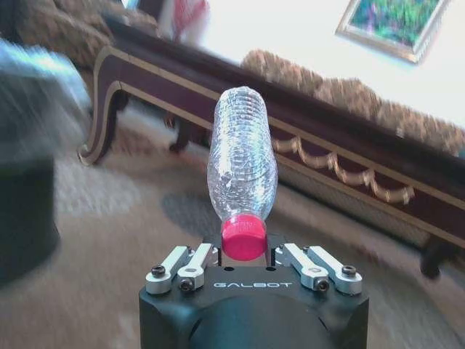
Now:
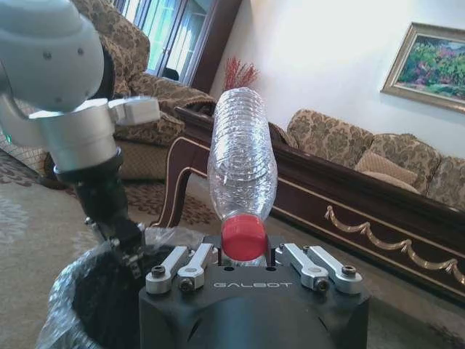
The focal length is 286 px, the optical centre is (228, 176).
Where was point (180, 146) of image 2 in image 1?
[110, 63]
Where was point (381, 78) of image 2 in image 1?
[336, 19]
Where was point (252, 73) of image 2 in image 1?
[204, 5]
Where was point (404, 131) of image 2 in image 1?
[351, 75]
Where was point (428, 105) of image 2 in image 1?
[375, 51]
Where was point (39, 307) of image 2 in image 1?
out of view
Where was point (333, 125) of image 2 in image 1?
[284, 67]
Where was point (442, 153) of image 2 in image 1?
[382, 99]
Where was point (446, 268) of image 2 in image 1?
[365, 182]
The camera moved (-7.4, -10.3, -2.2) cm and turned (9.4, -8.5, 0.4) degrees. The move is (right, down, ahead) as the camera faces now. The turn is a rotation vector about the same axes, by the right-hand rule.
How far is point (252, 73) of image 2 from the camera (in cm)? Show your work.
In image 1: (204, 5)
Lens distortion: small
Without the rotation = (204, 5) rotated by (-9.4, 8.5, -0.4) degrees = (246, 64)
Shift in y = 64 − 73 = -9 px, too small to triangulate
Depth by eye ≈ 319.1 cm
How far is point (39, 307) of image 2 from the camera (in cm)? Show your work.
In image 1: out of view, so can't triangulate
Depth by eye ≈ 60.3 cm
